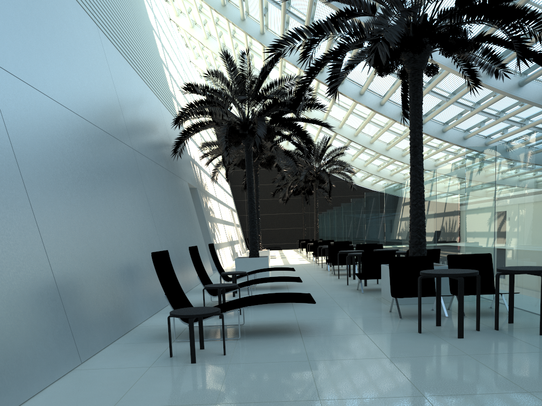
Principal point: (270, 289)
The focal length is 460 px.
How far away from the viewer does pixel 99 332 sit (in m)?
5.65

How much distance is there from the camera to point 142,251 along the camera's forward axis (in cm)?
838

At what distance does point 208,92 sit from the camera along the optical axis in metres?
12.8

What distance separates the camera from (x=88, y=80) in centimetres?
786

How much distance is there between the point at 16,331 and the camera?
399cm

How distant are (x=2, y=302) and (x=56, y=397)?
93cm

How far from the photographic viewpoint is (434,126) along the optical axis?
1946cm

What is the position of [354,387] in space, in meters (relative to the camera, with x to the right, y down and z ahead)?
(0.70, 0.84, 3.90)

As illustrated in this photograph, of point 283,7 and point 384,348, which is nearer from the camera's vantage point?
point 384,348

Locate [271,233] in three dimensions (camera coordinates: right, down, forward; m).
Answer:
(0.02, -4.60, 38.63)

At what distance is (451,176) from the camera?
9.70 metres

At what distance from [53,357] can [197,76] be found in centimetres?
3392

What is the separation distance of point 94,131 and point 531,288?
7210 millimetres

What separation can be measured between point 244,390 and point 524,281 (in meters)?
5.23

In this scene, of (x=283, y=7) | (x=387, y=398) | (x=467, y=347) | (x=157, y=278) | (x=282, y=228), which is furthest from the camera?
(x=282, y=228)

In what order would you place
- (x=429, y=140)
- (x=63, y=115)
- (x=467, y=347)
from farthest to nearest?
(x=429, y=140) > (x=63, y=115) > (x=467, y=347)

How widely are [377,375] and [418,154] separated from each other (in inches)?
214

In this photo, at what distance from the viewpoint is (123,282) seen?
6962 mm

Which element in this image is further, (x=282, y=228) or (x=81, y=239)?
(x=282, y=228)

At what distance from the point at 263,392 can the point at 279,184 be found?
23.3 meters

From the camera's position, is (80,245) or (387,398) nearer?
(387,398)

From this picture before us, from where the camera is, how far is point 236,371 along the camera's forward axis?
451 cm

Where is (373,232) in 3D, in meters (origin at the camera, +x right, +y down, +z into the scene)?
(3.63, -2.00, 16.37)
